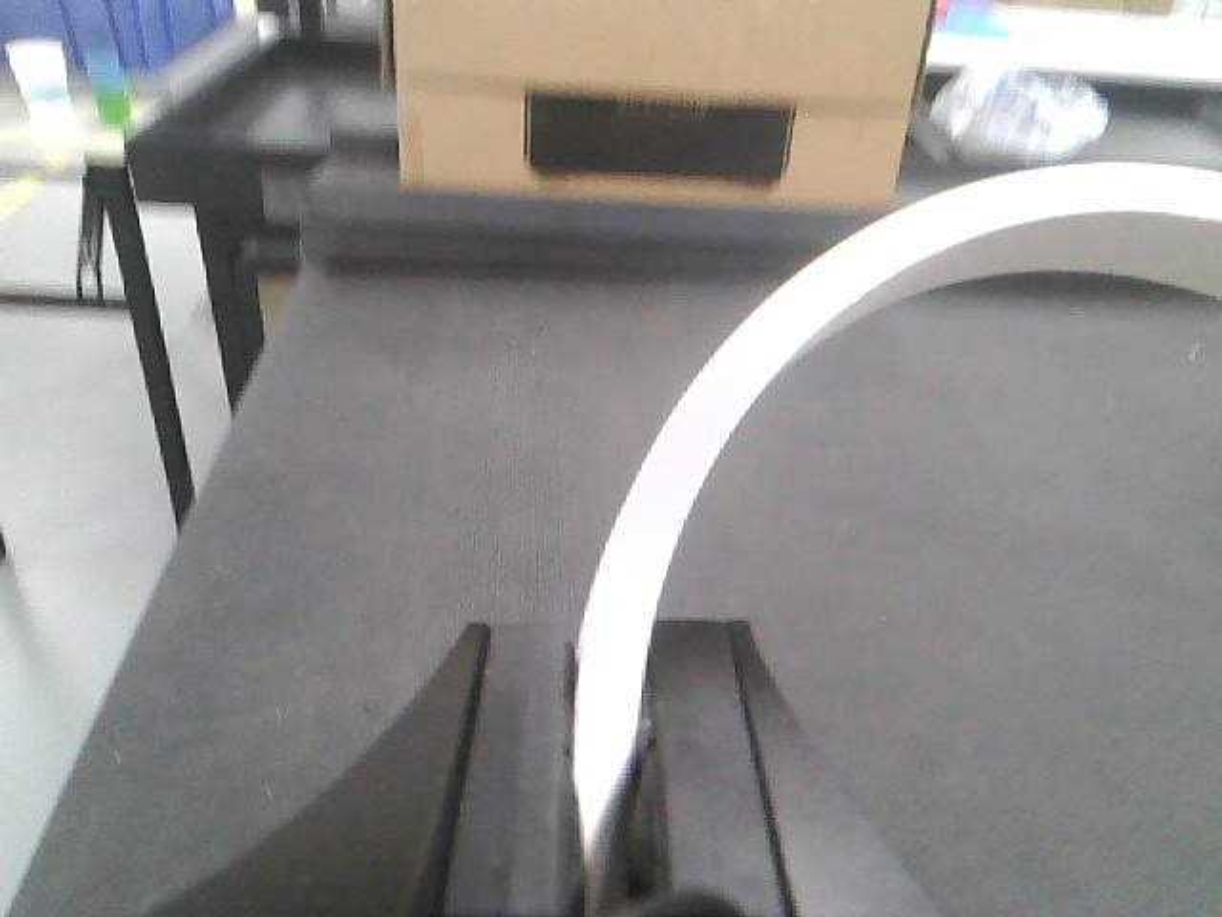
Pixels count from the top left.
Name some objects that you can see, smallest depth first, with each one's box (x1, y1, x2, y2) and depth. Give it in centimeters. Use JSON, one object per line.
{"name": "cardboard box", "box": [393, 0, 932, 206], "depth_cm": 86.7}
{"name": "white cup", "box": [6, 38, 74, 132], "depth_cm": 129.6}
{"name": "clear plastic bag", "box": [930, 69, 1109, 164], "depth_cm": 159.0}

